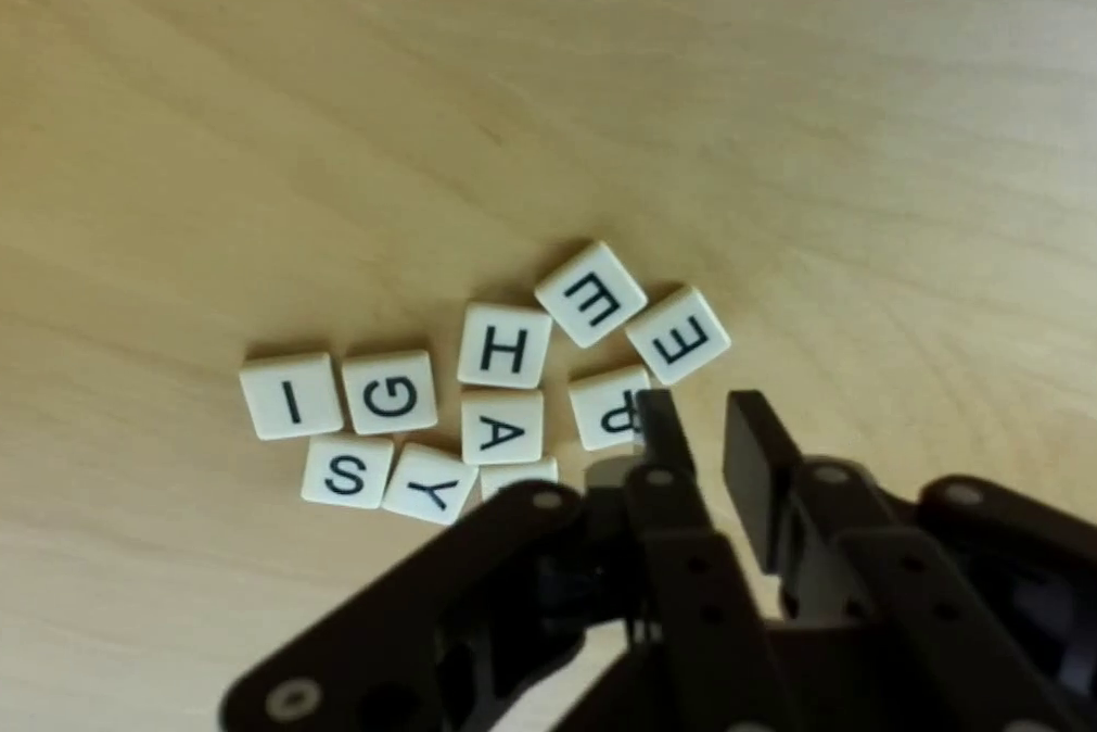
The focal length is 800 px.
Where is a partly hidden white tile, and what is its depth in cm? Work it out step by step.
Position in the image: (434, 480)
Edge pixels: (393, 473), (467, 498)
Size in the image = √((467 - 393)² + (498 - 473)²) = 78 px
Real size ≈ 1.9 cm
Distance = focal length · real size / size in the image = 800 · 1.9 / 78 = 19.5 cm
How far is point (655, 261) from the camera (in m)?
0.176
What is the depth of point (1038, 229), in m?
0.188
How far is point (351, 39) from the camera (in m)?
0.145
